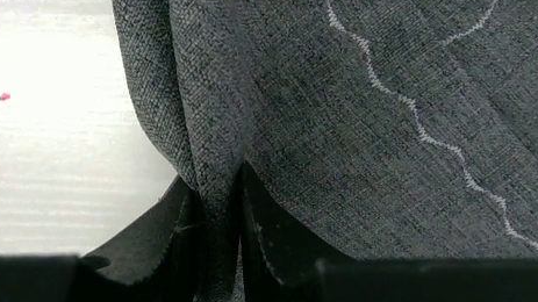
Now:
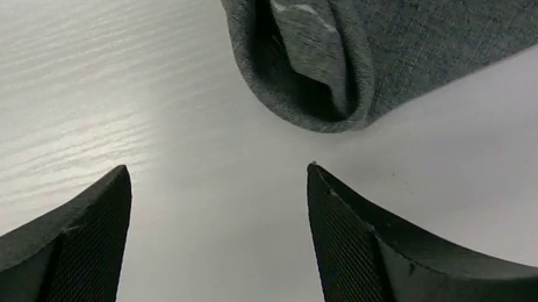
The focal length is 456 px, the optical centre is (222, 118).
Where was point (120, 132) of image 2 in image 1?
out of view
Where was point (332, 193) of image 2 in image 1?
on the gripper
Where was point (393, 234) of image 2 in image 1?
on the gripper
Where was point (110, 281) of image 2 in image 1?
on the gripper
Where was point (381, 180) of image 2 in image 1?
out of view
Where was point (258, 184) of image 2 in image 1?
out of view
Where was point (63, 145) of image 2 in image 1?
out of view
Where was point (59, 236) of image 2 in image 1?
on the gripper
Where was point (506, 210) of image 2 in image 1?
out of view
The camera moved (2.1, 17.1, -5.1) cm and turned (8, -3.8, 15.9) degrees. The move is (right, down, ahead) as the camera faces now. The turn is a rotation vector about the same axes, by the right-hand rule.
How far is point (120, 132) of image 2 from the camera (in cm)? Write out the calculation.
In image 1: out of view, so can't triangulate
Depth ~ 21.8 cm
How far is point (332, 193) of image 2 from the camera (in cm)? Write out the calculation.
In image 1: it moves with the camera, so can't triangulate
Depth ~ 11.9 cm
